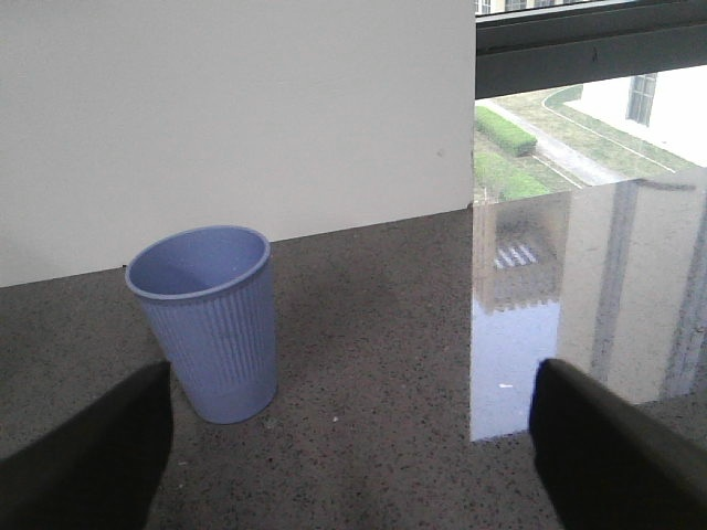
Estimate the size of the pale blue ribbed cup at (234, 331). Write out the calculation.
Physical size ≈ 12.1 cm
Edges: (182, 233), (271, 400)
Apparent size = √((271 − 182)² + (400 − 233)²) = 189 px
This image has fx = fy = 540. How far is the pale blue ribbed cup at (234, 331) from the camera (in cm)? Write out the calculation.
Depth = focal length × physical size ÷ apparent size = 540 × 12.1 ÷ 189 = 34.6 cm
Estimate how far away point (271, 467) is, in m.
0.310
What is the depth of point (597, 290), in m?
0.432
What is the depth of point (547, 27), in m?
0.823
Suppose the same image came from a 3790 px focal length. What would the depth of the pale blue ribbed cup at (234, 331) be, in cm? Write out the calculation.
Depth = focal length × physical size ÷ apparent size = 3790 × 12.1 ÷ 189 = 242.6 cm
